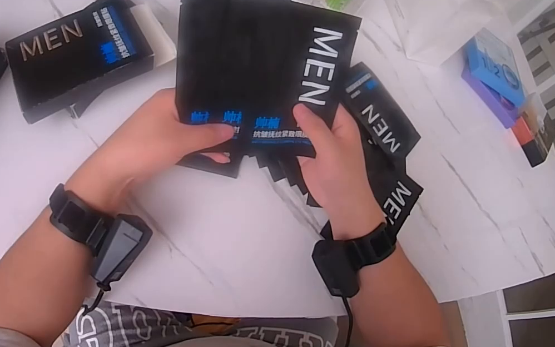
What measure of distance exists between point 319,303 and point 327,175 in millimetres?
170

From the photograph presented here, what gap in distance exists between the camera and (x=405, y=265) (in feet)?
1.207

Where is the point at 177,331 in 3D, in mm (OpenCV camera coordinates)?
(-178, 299, 570)

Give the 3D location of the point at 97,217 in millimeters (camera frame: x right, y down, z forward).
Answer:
(-165, 46, 286)

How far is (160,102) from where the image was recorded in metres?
0.293

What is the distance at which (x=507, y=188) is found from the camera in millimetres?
585

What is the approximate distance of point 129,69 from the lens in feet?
1.122

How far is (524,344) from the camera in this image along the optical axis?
1525mm

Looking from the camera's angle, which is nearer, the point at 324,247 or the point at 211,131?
the point at 211,131

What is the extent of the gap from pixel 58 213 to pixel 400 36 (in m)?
0.621

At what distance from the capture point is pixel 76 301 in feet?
0.939

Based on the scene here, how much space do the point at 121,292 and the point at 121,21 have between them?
0.314 metres

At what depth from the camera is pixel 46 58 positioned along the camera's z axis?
0.307 meters

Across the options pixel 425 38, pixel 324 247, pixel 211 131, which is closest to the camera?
pixel 211 131

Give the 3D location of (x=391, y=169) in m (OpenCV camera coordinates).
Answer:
(0.167, -0.003, 0.483)

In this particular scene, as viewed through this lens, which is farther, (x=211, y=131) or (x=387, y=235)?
(x=387, y=235)

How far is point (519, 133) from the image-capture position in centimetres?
63.8

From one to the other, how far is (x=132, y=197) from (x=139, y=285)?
0.101 metres

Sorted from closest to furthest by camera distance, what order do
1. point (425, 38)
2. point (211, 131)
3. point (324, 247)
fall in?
1. point (211, 131)
2. point (324, 247)
3. point (425, 38)

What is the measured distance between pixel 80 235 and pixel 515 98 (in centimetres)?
83.1

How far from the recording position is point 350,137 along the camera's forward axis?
345 millimetres

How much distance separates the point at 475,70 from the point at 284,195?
489 millimetres
